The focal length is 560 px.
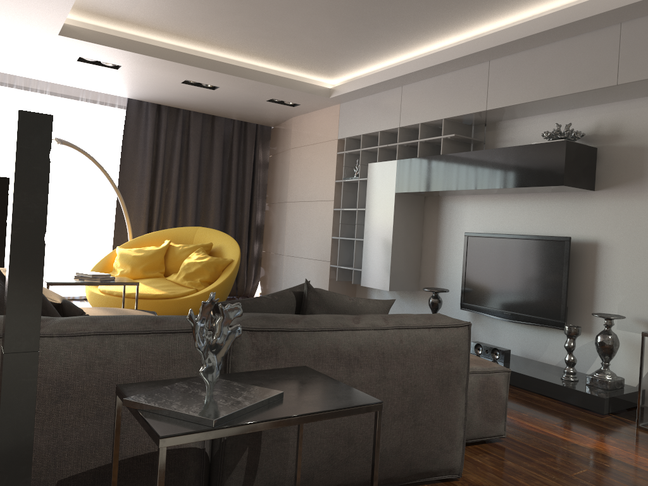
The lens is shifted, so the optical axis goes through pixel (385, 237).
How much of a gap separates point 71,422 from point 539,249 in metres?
3.43

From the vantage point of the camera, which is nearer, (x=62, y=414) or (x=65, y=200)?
(x=62, y=414)

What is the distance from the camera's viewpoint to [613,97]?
3904 mm

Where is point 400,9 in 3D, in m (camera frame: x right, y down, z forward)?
(0.11, -1.67, 4.07)

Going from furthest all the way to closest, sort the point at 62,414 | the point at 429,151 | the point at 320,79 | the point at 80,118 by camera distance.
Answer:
the point at 80,118 → the point at 320,79 → the point at 429,151 → the point at 62,414

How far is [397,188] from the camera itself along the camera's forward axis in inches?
213

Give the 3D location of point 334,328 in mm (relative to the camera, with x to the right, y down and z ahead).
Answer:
(-194, 345, 2121)

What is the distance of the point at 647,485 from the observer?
8.08 ft

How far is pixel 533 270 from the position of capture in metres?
4.35

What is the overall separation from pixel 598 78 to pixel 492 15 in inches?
36.4

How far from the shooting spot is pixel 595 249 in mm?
4089

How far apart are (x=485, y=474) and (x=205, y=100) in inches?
218

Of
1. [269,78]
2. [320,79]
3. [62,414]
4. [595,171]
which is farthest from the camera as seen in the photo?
[320,79]

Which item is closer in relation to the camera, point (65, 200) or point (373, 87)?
point (373, 87)

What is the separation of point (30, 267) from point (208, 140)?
21.7ft

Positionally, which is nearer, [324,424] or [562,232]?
[324,424]

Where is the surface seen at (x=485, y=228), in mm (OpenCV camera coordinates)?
(891, -78, 4971)

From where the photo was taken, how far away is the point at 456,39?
4604 millimetres

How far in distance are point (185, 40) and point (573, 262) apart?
12.7ft

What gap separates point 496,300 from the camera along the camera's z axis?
15.2ft

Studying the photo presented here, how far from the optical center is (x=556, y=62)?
13.1 ft

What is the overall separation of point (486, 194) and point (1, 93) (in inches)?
219

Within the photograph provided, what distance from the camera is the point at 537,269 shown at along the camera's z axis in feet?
14.2
